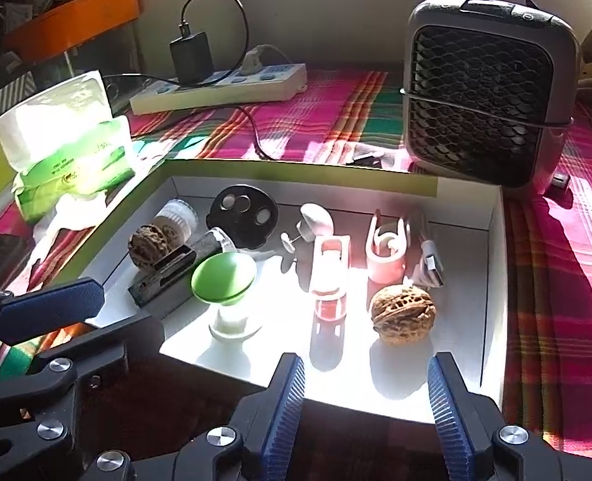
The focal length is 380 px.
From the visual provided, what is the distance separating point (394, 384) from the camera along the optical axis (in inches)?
6.19

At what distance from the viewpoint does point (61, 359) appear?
9.5cm

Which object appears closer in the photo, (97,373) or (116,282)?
(97,373)

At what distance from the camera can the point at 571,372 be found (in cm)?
13.9

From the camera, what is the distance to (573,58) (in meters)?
0.16

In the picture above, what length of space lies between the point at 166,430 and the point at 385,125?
315 mm

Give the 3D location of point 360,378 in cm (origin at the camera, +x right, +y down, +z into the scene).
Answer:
(2.8, 6.2, 16.3)

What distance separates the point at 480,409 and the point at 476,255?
0.466 feet

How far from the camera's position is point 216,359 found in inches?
7.24

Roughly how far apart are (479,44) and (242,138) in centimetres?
23.9

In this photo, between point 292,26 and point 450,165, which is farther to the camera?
point 292,26

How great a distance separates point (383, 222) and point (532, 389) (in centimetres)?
13.3

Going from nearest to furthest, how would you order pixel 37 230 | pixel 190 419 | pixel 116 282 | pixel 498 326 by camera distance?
pixel 498 326 < pixel 190 419 < pixel 116 282 < pixel 37 230

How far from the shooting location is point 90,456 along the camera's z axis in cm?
15.2

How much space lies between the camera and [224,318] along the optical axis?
198 mm

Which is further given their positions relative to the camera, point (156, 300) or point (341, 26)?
point (341, 26)

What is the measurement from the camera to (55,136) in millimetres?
330

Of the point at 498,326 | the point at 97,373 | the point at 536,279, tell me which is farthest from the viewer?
the point at 536,279

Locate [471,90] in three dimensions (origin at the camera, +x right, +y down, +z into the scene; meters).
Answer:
(0.105, -0.095, 0.205)

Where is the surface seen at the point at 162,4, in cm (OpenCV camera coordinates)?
(-26.5, -43.5, 58.1)

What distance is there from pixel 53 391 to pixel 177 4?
69.5 cm

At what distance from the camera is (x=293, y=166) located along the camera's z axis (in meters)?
0.24
